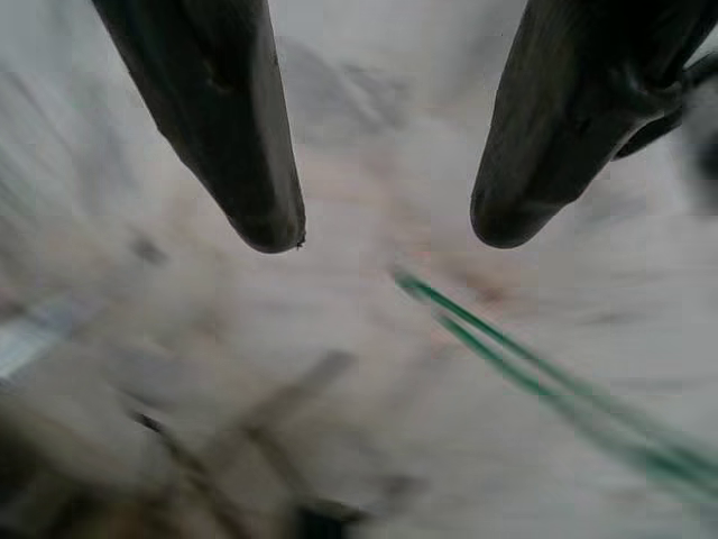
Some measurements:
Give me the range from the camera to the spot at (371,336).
Depth: 859 mm.
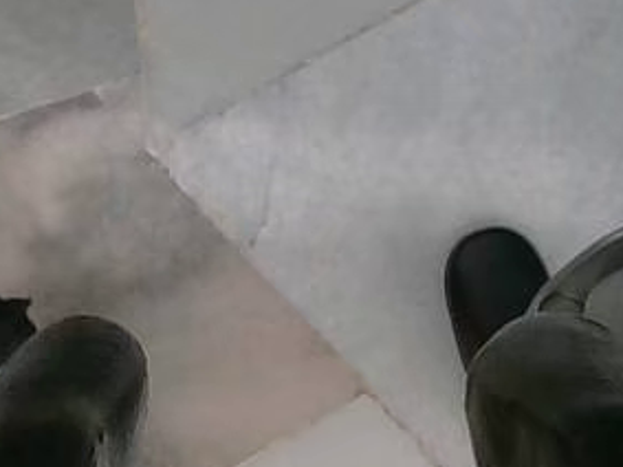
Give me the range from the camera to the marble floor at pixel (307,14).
Depth: 583 mm.
